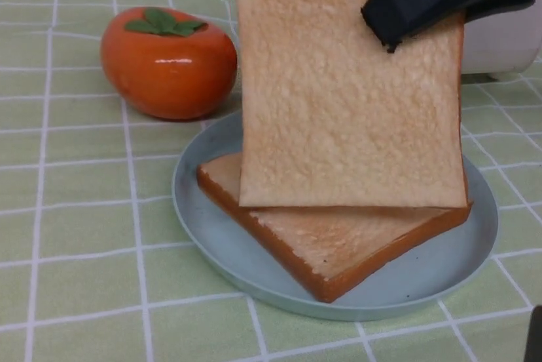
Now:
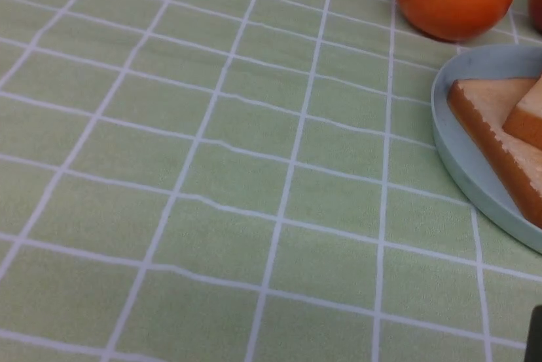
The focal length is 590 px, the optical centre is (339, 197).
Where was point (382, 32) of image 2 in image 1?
[115, 131]
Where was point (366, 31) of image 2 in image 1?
[96, 137]
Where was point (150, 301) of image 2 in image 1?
out of view
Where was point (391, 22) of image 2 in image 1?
[123, 117]
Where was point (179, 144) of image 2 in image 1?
out of view
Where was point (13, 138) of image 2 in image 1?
out of view
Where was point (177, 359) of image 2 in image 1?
out of view
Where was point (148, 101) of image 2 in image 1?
out of view
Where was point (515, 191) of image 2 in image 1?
[284, 261]
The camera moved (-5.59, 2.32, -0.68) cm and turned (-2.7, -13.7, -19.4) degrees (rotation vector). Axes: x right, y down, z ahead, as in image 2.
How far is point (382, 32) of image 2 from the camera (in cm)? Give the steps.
In image 1: (115, 131)
Lens distortion: small
Corrected for the turn = (115, 131) rotated by (2.7, 13.7, 19.4) degrees = (299, 63)
Disparity in x = 299 - 382 = -83 px
Pixels from centre = 299 - 339 = -40 px
Depth = (focal length · move right - pixels from centre · move ahead) / disparity = (590 · (-5.59) - (-40) · (-0.68)) / (-83) = (-3298.1 - 27.2) / (-83) = -3325.3 / (-83) = 40.1 cm
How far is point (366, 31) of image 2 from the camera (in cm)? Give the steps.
In image 1: (96, 137)
Lens distortion: small
Corrected for the turn = (96, 137) rotated by (2.7, 13.7, 19.4) degrees = (281, 63)
Disparity in x = 281 - 366 = -85 px
Pixels from centre = 281 - 339 = -58 px
Depth = (focal length · move right - pixels from centre · move ahead) / disparity = (590 · (-5.59) - (-58) · (-0.68)) / (-85) = (-3298.1 - 39.44) / (-85) = -3337.54 / (-85) = 39.3 cm
